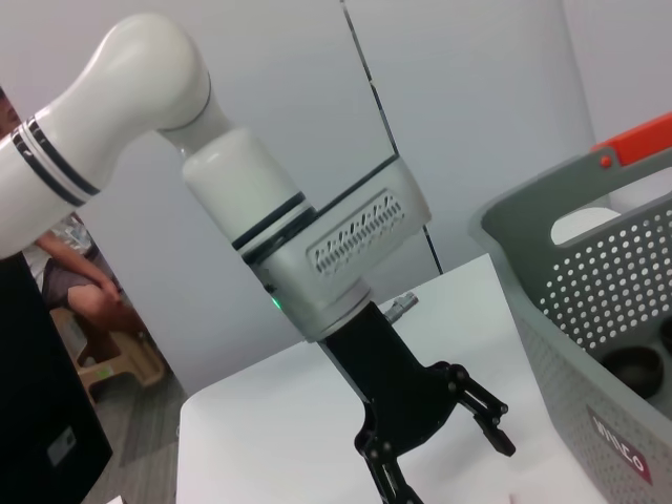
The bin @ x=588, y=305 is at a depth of 52 centimetres.
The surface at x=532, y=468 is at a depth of 49 centimetres.
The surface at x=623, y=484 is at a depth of 37 centimetres.
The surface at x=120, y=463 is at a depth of 203 centimetres.
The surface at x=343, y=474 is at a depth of 56 centimetres.
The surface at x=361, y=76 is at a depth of 74 centimetres.
